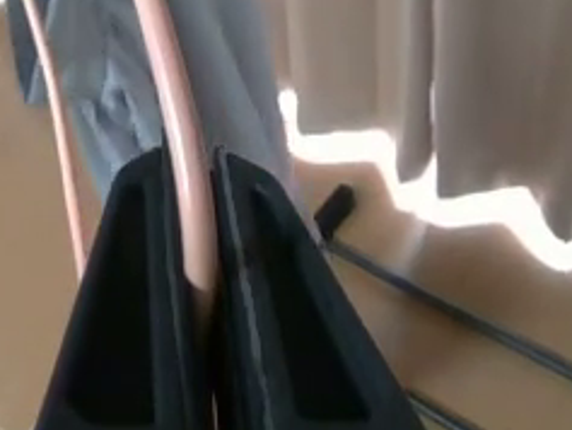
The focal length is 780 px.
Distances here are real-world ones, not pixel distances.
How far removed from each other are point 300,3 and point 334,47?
0.085 meters

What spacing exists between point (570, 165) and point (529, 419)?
33.2 cm

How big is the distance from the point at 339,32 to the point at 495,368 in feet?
1.655

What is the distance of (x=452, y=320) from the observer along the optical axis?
119.4cm

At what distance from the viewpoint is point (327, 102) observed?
1262mm

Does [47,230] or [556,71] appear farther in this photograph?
[47,230]

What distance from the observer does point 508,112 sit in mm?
1116

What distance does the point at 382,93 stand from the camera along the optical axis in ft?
3.978

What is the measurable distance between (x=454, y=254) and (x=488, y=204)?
0.094 m

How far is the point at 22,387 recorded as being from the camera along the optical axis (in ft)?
4.018

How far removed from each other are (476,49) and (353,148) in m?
0.331

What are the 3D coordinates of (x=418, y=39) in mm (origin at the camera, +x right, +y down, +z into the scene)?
(167, -228, 1081)

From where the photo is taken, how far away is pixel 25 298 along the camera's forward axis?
132.0cm

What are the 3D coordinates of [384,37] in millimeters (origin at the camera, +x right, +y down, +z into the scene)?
(129, -242, 1122)

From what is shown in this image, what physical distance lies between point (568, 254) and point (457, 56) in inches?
14.05

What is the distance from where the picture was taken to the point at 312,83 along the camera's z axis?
123.6cm

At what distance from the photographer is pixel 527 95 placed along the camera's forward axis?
1079 mm

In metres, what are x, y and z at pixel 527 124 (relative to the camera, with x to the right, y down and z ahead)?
(0.309, -0.119, 1.117)

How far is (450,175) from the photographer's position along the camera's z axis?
4.089 feet
